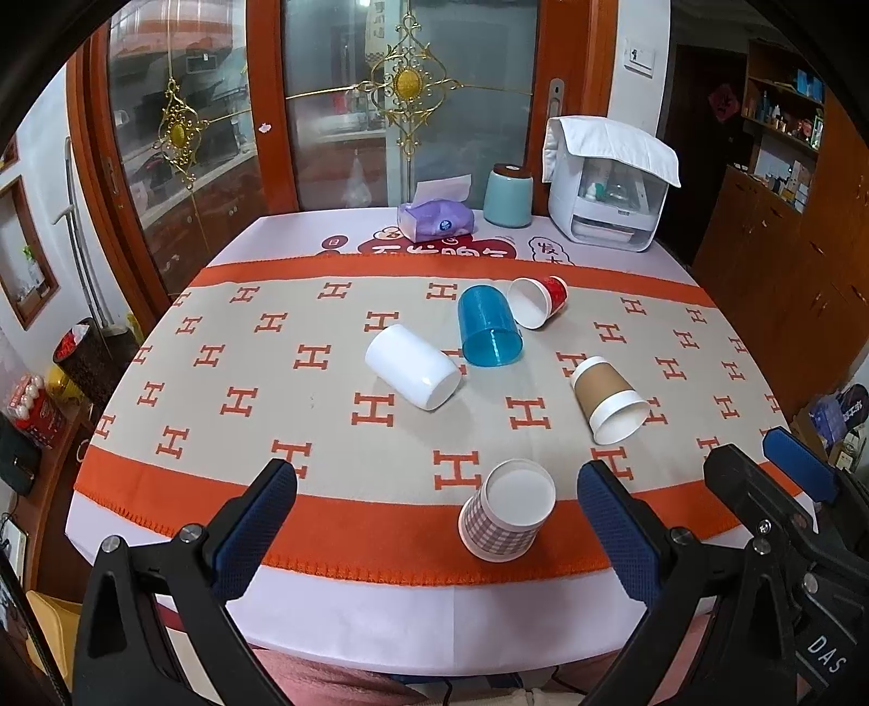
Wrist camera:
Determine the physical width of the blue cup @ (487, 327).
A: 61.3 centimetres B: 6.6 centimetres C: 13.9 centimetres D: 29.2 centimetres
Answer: B
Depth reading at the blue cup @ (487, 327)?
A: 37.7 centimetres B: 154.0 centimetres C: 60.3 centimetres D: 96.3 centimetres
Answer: A
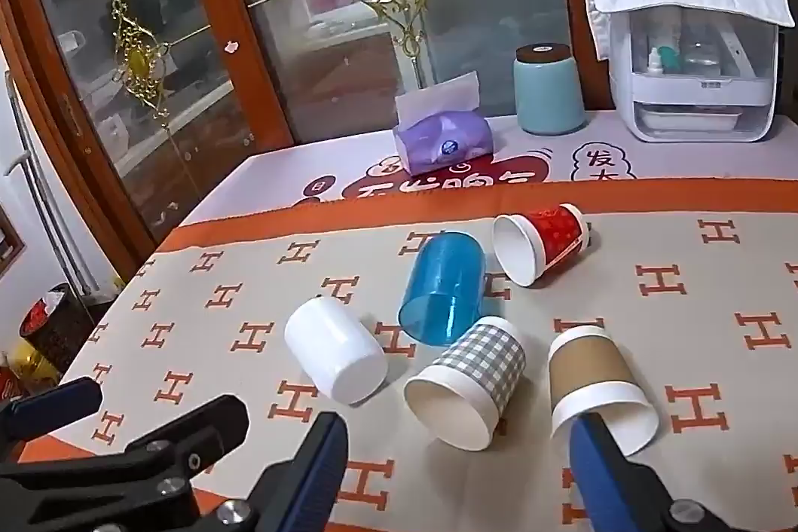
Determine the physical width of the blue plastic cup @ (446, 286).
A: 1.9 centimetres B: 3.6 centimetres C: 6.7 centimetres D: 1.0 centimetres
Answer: C
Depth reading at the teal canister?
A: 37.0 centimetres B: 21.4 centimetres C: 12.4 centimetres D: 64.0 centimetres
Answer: D
